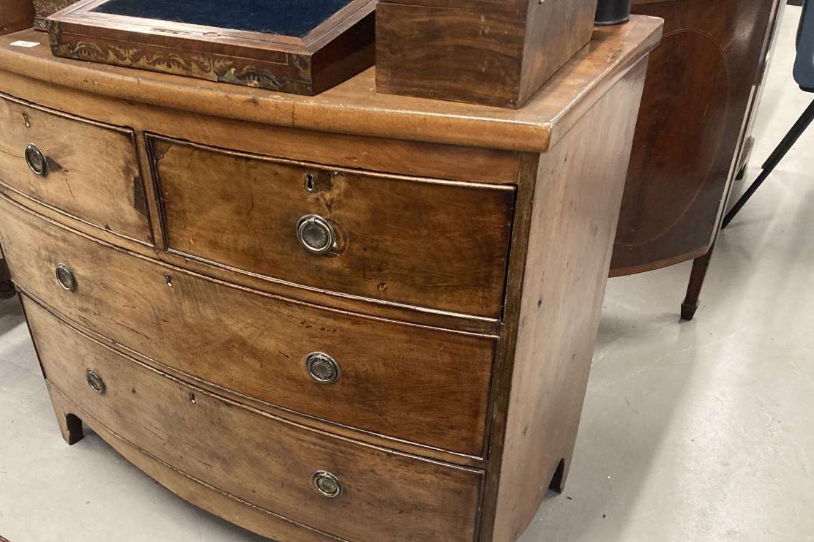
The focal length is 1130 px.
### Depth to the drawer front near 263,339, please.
The depth is 1.61 m.

